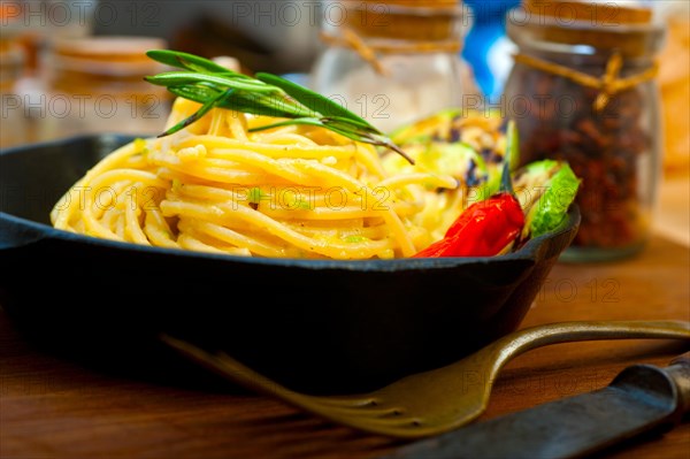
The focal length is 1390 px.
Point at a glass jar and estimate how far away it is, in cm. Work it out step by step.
Position in the image: (102, 88)
Edge pixels: (33, 101), (163, 88)
Span in the image = sqrt((163 - 33)^2 + (101 - 88)^2) = 131 px
True span ≈ 6.3 cm
Distance from the camera = focal length * true span / span in the image = 1390 * 6.3 / 131 = 66.8 cm
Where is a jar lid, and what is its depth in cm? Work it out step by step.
Position in the image: (107, 55)
Edge pixels: (51, 54), (163, 48)
Span in the image = sqrt((163 - 51)^2 + (54 - 48)^2) = 112 px
True span ≈ 5.5 cm
Distance from the camera = focal length * true span / span in the image = 1390 * 5.5 / 112 = 68.3 cm
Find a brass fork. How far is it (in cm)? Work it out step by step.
Position in the image: (432, 385)
Edge pixels: (170, 344), (685, 335)
Span in the image = sqrt((685 - 170)^2 + (344 - 335)^2) = 515 px
True span ≈ 13.4 cm
Distance from the camera = focal length * true span / span in the image = 1390 * 13.4 / 515 = 36.2 cm
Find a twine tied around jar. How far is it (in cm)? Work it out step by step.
Position in the image: (592, 82)
Edge pixels: (515, 61), (652, 78)
Span in the image = sqrt((652 - 515)^2 + (78 - 61)^2) = 138 px
True span ≈ 5.2 cm
Distance from the camera = focal length * true span / span in the image = 1390 * 5.2 / 138 = 52.4 cm
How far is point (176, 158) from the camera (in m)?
0.404
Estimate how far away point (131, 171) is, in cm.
41.9
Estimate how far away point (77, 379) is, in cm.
37.8
